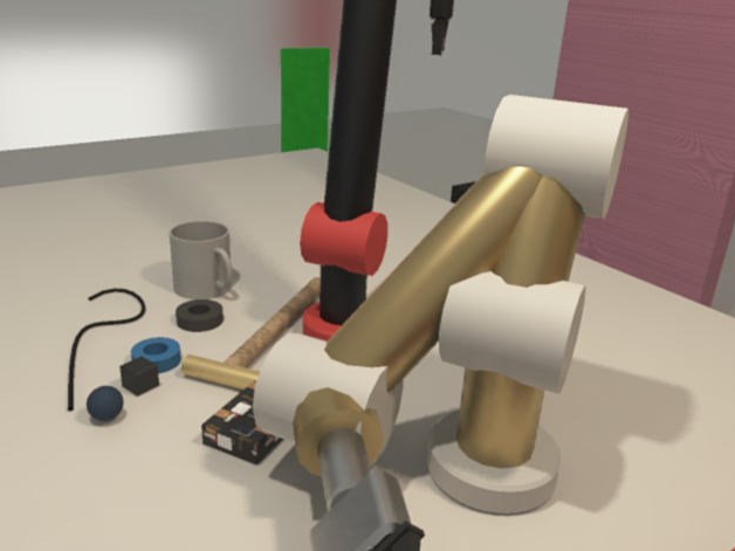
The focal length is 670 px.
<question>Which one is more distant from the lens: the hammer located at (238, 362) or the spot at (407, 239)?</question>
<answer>the spot at (407, 239)</answer>
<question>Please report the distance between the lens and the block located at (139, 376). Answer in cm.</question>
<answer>80.4 centimeters</answer>
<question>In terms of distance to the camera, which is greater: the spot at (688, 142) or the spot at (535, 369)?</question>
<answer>the spot at (688, 142)</answer>
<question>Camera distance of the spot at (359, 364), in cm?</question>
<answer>63.0 centimeters</answer>
